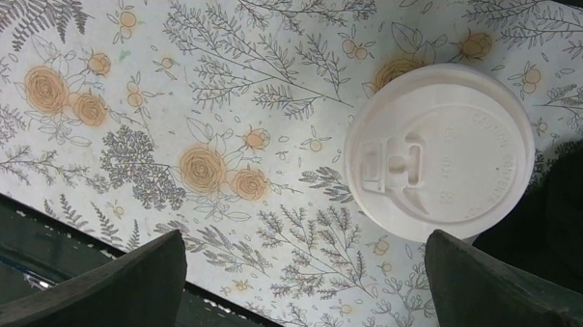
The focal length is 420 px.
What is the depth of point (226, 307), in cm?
38.9
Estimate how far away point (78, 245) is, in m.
0.39
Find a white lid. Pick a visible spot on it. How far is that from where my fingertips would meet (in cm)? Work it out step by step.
Where the fingertips would meet: at (304, 237), depth ≈ 14.9 cm
White lid: at (440, 137), depth ≈ 19.4 cm
Forward = object depth - fingertip depth = 19.4 - 14.9 = 4.5 cm
Right of the fingertips ≈ 6.3 cm
Down from the fingertips ≈ -4.1 cm
Total distance = √(forward² + right² + down²) = √(4.5² + 6.3² + (-4.1)²) = 8.8 cm
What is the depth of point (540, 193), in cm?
30.5
